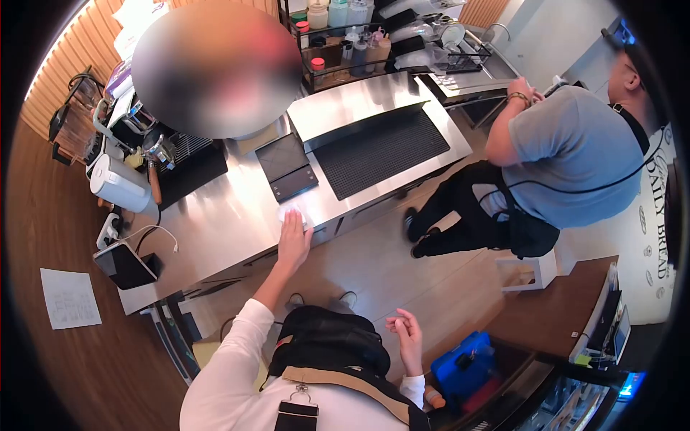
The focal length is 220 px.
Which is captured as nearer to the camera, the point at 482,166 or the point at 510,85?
the point at 510,85

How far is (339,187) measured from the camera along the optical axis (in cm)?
63.5

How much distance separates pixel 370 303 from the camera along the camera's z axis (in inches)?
50.18

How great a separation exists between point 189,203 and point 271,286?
73.3 centimetres

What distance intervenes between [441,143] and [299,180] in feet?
1.640

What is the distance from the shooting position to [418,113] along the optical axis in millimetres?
715

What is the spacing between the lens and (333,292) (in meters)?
1.263

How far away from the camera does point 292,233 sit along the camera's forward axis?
0.541 metres

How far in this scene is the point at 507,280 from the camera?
1353mm

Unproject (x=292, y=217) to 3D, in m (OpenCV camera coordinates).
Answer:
(-0.140, 0.010, 0.589)

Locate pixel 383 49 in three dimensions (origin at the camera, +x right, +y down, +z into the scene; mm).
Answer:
(139, -584, 620)

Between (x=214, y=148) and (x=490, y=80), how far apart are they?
134.8 centimetres

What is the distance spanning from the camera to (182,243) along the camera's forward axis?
877mm

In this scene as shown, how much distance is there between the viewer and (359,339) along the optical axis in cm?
45.3

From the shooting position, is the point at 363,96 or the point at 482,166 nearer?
the point at 482,166

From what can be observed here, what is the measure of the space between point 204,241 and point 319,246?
2.149 feet

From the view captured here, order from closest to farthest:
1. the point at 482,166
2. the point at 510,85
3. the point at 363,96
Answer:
1. the point at 510,85
2. the point at 482,166
3. the point at 363,96

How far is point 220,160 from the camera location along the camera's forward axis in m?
0.612

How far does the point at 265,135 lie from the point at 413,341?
26.82 inches

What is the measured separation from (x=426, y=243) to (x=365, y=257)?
0.404 m

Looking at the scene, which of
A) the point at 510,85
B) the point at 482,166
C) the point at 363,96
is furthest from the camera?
the point at 363,96

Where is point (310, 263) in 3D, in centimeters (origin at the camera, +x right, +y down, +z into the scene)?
(-20.4, 29.5, 128.3)
